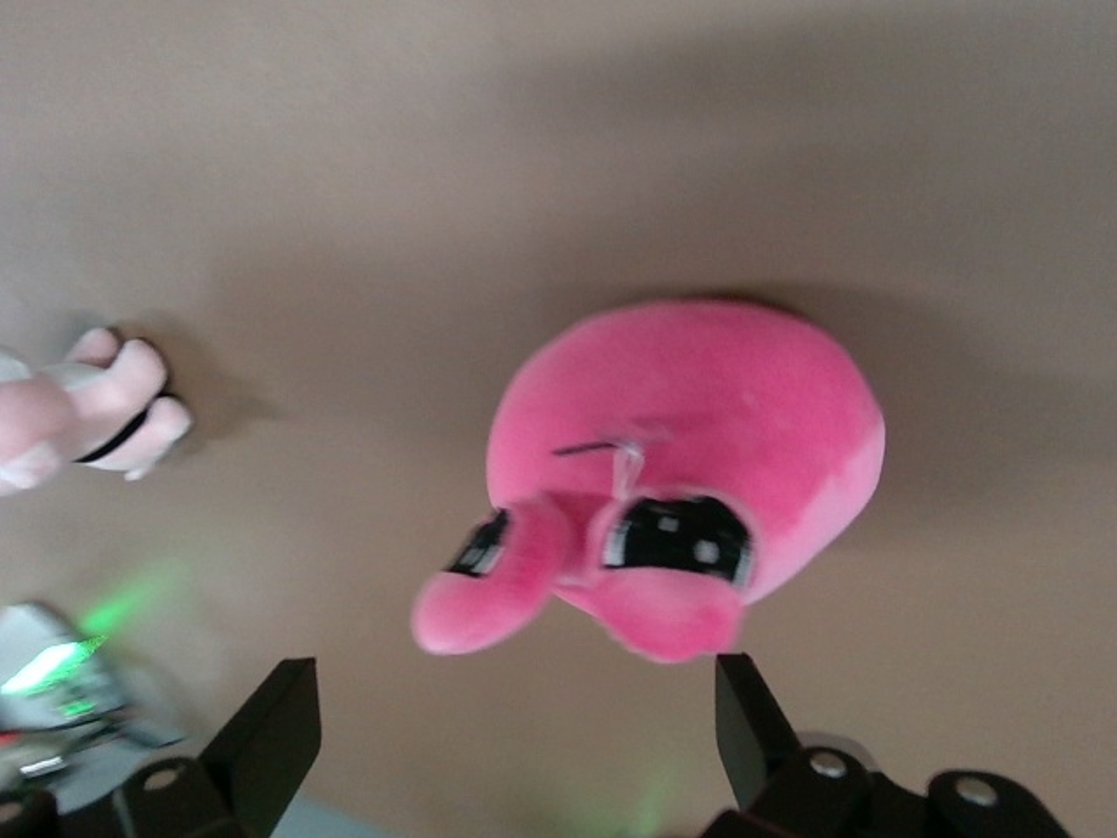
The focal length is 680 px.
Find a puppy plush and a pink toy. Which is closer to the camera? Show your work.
Puppy plush: pixel (88, 412), depth: about 52.5 cm
Pink toy: pixel (681, 472), depth: about 23.6 cm
Depths: 23.6 < 52.5
Closer: pink toy
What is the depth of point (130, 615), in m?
0.911
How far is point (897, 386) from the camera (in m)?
0.325
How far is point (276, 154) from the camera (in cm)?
41.4
